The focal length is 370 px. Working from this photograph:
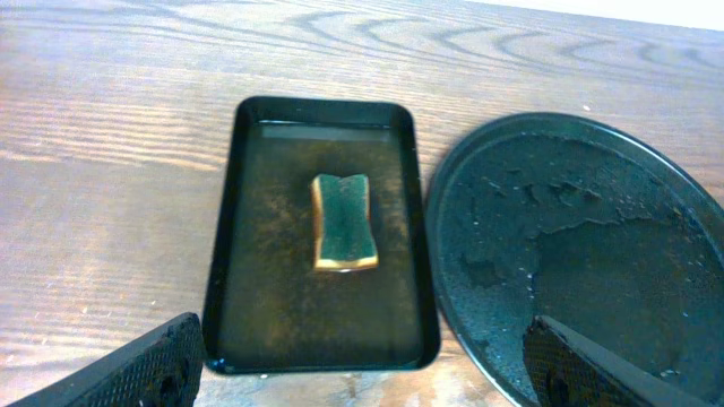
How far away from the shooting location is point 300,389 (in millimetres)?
294

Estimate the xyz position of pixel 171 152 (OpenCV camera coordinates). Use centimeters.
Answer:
(-20.4, -5.5, 38.5)

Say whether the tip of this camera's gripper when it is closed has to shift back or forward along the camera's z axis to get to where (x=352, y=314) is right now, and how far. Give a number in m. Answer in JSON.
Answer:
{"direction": "forward", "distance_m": 0.231}

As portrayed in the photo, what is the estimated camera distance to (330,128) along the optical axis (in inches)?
16.50

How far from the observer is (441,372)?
315mm

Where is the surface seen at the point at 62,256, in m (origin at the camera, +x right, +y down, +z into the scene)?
(-0.269, 0.046, 0.323)

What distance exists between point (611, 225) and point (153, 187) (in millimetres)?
489

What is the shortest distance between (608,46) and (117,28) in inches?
27.28

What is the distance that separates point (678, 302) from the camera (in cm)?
37.1

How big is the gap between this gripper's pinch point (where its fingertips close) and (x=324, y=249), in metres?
0.231

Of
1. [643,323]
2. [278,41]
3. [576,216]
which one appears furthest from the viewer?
[278,41]

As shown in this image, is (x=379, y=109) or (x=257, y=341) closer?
(x=257, y=341)

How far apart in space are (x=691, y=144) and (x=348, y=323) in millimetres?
507

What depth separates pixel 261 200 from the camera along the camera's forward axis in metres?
0.368

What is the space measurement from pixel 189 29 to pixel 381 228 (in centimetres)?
36.5

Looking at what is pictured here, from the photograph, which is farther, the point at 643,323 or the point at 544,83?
the point at 544,83

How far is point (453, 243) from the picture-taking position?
0.370 m

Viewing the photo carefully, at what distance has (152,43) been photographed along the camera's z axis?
0.454 m

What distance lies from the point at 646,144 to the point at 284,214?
1.494 feet

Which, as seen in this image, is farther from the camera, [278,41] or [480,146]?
[278,41]

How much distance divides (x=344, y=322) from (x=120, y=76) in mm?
382

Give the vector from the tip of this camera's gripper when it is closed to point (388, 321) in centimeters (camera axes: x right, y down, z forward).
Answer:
(2.2, 7.1, 23.2)

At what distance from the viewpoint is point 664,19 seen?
605mm

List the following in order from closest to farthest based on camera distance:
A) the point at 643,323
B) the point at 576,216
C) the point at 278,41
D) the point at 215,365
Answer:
the point at 215,365, the point at 643,323, the point at 576,216, the point at 278,41

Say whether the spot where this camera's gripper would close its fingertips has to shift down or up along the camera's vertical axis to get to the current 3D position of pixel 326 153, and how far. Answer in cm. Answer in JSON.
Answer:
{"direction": "up", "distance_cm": 8.9}

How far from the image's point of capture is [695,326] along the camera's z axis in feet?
1.182

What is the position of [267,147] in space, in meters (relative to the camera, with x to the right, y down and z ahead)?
(-0.106, -0.061, 0.398)
